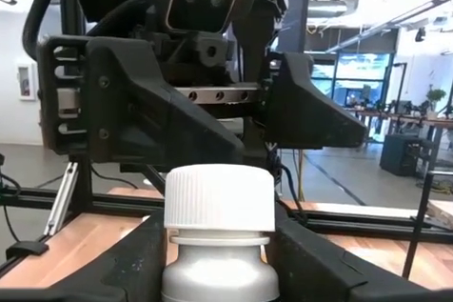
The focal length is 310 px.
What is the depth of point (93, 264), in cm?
6.7
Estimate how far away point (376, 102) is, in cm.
467.5
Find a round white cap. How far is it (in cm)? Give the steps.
Location: (218, 193)
Endpoints: (166, 197), (274, 197)
Size in the image = 274 − 166 = 108 px
Real size ≈ 3.2 cm
Depth = focal length × real size / size in the image = 310 × 3.2 / 108 = 9.2 cm
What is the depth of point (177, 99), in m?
0.13
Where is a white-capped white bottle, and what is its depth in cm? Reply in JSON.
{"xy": [221, 283], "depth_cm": 7.8}
